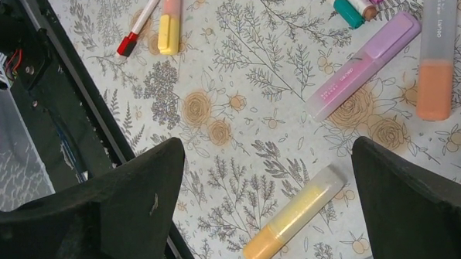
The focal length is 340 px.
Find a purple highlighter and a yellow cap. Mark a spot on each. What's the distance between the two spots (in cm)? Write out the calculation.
Purple highlighter: at (401, 29), depth ~ 26.7 cm
Yellow cap: at (264, 246), depth ~ 30.5 cm
Offset across the image ~ 21.9 cm
Depth offset = 30.5 - 26.7 = 3.8 cm
Distance = sqrt(offset across the image**2 + depth offset**2) = sqrt(21.9**2 + 3.8**2) = 22.2 cm
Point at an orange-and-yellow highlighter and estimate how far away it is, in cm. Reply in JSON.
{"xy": [169, 22], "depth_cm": 38.6}
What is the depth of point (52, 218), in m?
0.062
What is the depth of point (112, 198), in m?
0.083
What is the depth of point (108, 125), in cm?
44.9
